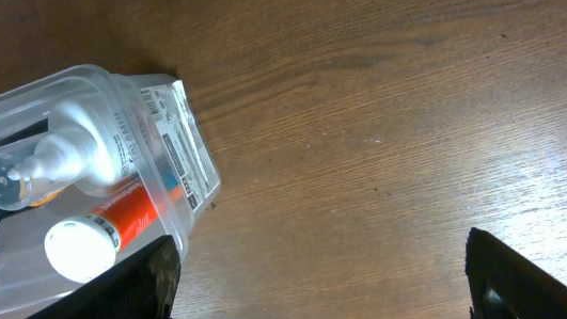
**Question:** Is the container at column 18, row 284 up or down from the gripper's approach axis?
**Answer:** The gripper should go down.

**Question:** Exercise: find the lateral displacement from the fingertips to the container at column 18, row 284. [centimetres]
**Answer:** Should be 30.9 cm left.

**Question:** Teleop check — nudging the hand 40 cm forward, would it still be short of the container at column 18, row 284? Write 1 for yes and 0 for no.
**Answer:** 0

